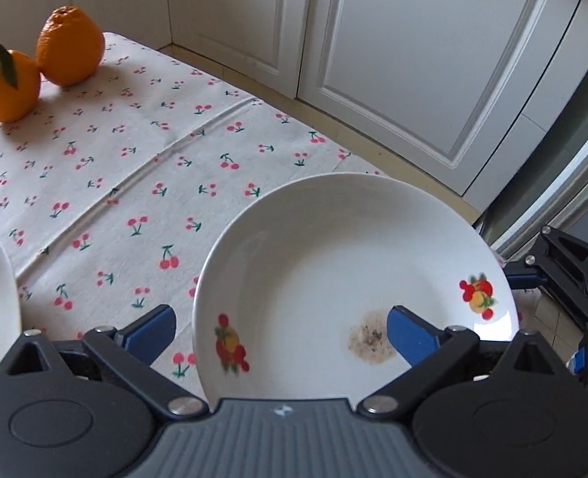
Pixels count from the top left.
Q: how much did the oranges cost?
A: i can't tell what they cost from a photo.
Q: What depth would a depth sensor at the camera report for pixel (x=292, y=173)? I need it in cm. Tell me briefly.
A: The distance from the camera to pixel (x=292, y=173) is 23.0 cm.
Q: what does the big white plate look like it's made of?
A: glazed ceramic, by the look of it
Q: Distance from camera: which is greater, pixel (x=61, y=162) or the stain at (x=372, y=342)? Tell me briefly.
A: Between pixel (x=61, y=162) and the stain at (x=372, y=342), the object deeper in the scene is pixel (x=61, y=162).
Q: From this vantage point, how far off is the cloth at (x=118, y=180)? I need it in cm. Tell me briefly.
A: The range from the camera to the cloth at (x=118, y=180) is 21.2 cm.
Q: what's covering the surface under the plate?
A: a white tablecloth with little red cherries
